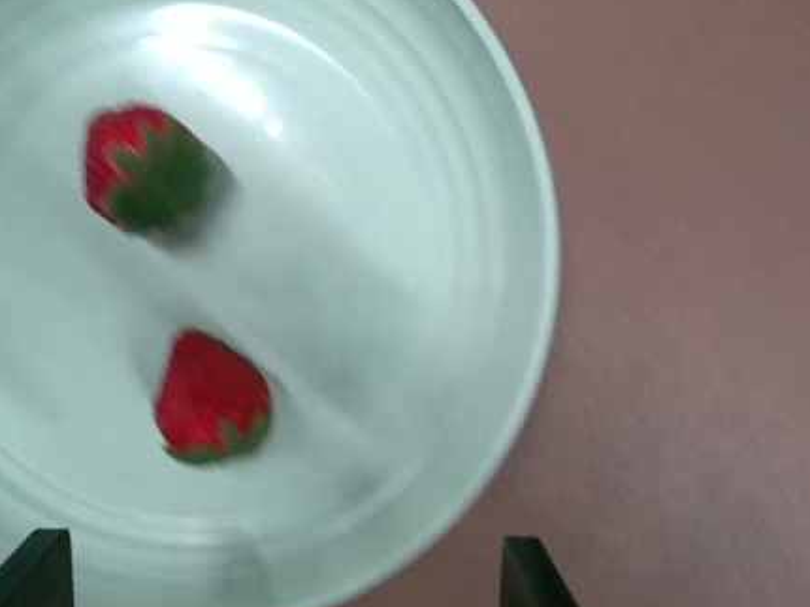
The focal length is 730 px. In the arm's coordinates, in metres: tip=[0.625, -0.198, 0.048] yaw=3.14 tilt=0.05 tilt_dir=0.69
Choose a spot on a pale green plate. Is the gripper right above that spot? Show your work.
Pale green plate: pixel (481, 123)
Where the gripper would land: (302, 506)
Error right in the image ≈ 0.049 m
Error up in the image ≈ 0.103 m
Image right, in the arm's axes = (cos(yaw), sin(yaw)) = (cos(3.14), sin(3.14)) = (-1.000, 0.002)
Image up, in the arm's axes = (-sin(yaw), cos(yaw)) = (-0.002, -1.000)
Move = error right × image right + error up × image up = 0.049 × (-1.000, 0.002) + 0.103 × (-0.002, -1.000) = (-0.049, -0.103) m
Goal = tip + move = (0.625, -0.198) + (-0.049, -0.103) = (0.576, -0.301) m
Distance to move = √((-0.049)² + (-0.103)²) = 0.114 m
Lined up (within 0.02 m)? 0.114 ≥ 0.02, so no
